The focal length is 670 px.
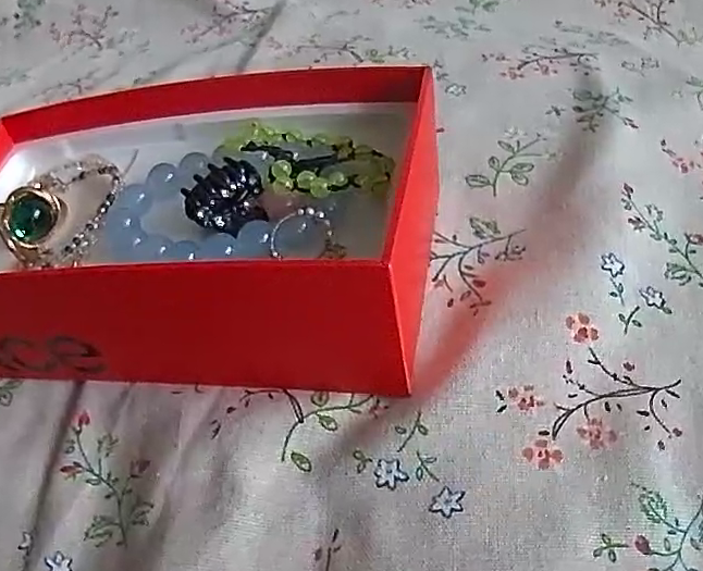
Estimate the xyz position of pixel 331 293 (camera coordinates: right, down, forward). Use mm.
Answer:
(-5, 2, 169)

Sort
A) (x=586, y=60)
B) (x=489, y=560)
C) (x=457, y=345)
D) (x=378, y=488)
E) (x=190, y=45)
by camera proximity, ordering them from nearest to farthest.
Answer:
(x=489, y=560), (x=378, y=488), (x=457, y=345), (x=586, y=60), (x=190, y=45)

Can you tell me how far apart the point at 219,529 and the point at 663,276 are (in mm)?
172

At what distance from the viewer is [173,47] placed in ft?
1.372

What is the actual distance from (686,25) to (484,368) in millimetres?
331

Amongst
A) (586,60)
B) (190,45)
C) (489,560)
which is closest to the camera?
(489,560)

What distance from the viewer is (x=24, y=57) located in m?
0.453

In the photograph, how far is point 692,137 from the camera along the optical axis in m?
0.276

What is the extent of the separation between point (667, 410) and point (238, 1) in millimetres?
382

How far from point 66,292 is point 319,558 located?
106 millimetres

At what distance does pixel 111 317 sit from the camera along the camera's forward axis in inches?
7.55

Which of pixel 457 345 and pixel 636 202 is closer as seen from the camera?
pixel 457 345

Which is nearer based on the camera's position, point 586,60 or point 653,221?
point 653,221

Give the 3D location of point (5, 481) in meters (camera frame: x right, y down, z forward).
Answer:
(-0.121, 0.060, 0.203)

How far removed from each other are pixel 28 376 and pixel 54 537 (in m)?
0.068

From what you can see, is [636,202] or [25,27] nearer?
[636,202]

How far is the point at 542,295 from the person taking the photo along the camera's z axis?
0.212 meters

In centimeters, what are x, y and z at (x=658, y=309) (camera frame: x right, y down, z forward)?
(10.5, 0.5, 21.4)

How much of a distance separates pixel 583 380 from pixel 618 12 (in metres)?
0.313

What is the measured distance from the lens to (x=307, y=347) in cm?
18.9

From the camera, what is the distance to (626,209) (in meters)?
0.238

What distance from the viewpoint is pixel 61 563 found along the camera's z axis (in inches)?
7.12

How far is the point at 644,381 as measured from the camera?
0.649 feet
